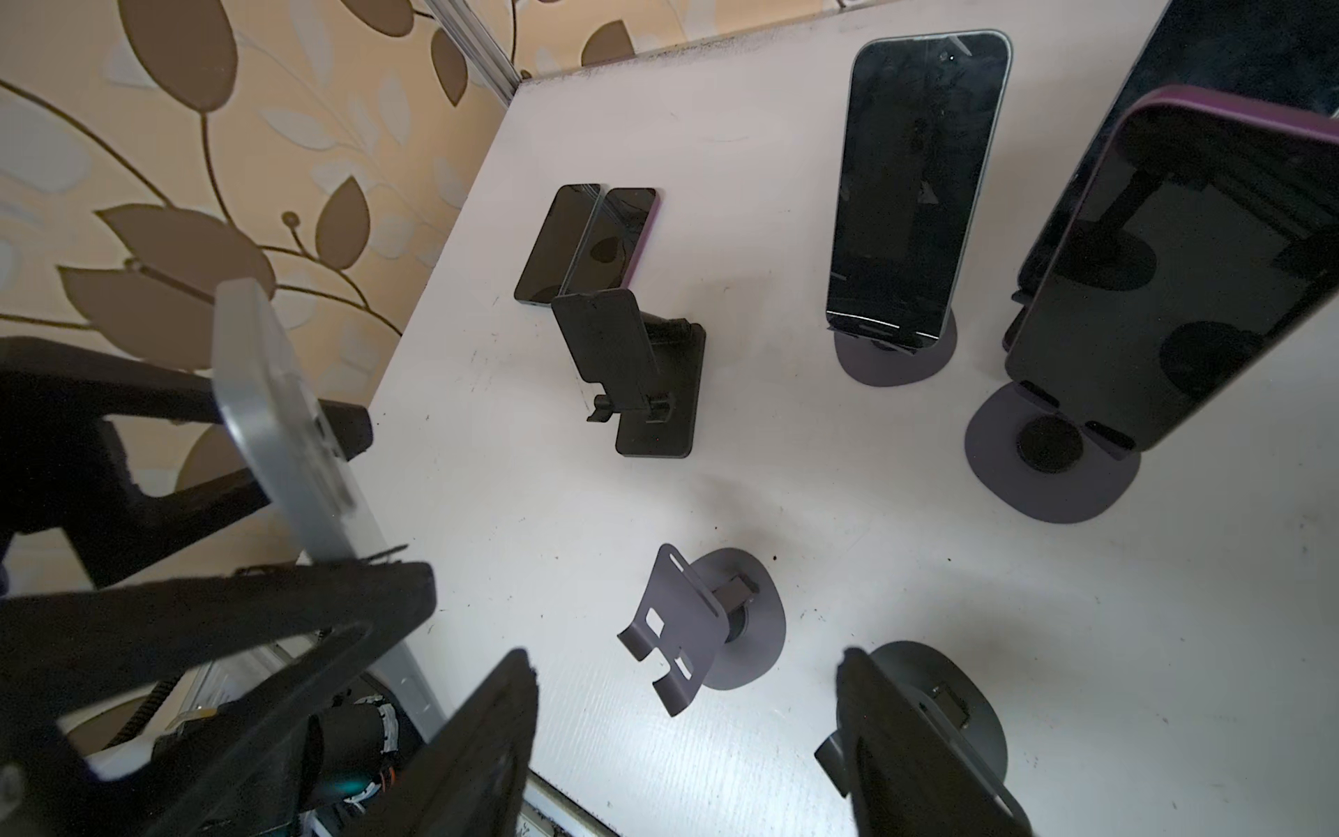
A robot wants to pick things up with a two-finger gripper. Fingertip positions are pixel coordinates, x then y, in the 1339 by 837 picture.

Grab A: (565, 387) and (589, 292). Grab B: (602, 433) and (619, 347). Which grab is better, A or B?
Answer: A

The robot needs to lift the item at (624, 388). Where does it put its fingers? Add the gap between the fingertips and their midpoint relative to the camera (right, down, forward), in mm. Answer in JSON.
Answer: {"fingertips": [[561, 342], [649, 297]], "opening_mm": 76, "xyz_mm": [-55, -61, 345]}

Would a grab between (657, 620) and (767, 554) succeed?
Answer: No

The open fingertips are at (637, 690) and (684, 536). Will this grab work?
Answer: Yes

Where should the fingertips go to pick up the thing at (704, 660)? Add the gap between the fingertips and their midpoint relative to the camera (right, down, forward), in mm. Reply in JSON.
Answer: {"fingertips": [[641, 582], [726, 695]], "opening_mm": 80, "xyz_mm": [1, 128, 286]}

